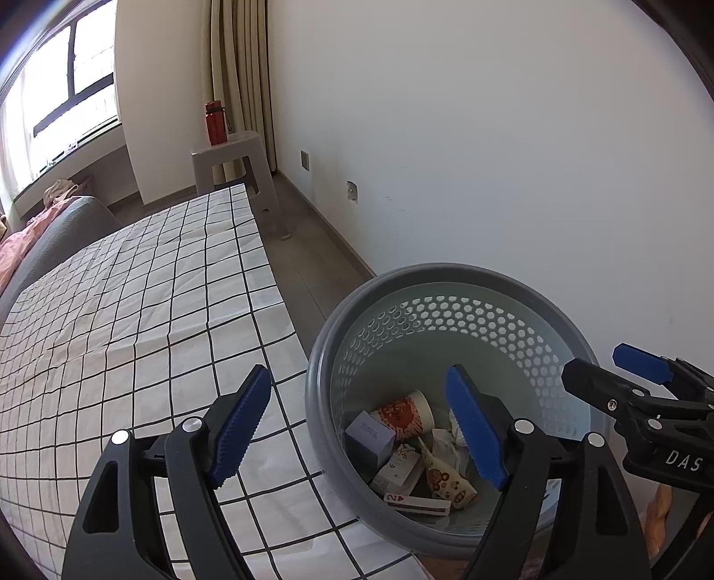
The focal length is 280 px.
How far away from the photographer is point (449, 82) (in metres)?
0.347

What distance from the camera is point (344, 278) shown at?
3.114 ft

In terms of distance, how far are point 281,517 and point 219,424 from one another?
114 mm

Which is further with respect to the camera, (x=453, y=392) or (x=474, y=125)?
(x=474, y=125)

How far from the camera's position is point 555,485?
13.7 cm

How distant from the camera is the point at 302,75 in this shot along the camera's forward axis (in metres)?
0.838

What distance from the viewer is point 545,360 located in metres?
0.246

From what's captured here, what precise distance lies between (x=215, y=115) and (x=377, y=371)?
41.88 inches

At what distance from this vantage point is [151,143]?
121.0 centimetres

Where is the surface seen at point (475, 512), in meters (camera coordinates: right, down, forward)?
(0.140, 0.249, 0.236)

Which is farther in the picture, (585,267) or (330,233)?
(330,233)

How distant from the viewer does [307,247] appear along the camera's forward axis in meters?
1.086

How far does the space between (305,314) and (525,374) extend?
66.8 centimetres

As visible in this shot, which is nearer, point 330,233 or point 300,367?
point 300,367

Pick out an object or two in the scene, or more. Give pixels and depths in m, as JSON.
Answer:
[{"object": "red bottle", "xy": [215, 123], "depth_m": 0.771}, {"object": "red-and-white paper cup", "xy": [408, 415], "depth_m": 0.355}, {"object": "white wall", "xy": [491, 134], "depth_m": 0.334}, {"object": "white black-checked cloth", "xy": [134, 312], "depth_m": 0.248}, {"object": "playing card", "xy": [417, 502], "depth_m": 0.265}, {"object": "grey perforated wastebasket", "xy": [321, 357], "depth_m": 0.188}]

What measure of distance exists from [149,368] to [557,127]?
1.793 ft

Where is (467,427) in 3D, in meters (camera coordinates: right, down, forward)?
(0.040, 0.045, 0.088)

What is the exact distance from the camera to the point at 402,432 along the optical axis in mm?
352
